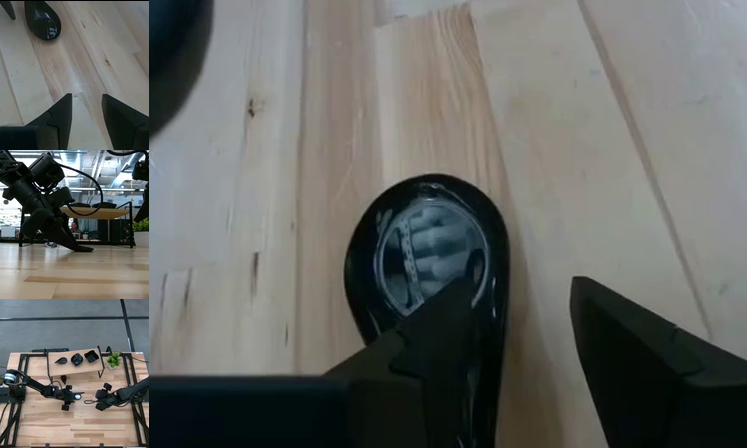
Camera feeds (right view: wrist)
Break down the path from the hand to the glossy black teardrop dish @ (422, 255) into its three gripper-frame parts.
Options: 3 centimetres right, 1 centimetre up, 1 centimetre forward | 3 centimetres left, 1 centimetre up, 1 centimetre forward
-> 3 centimetres left, 1 centimetre up, 1 centimetre forward
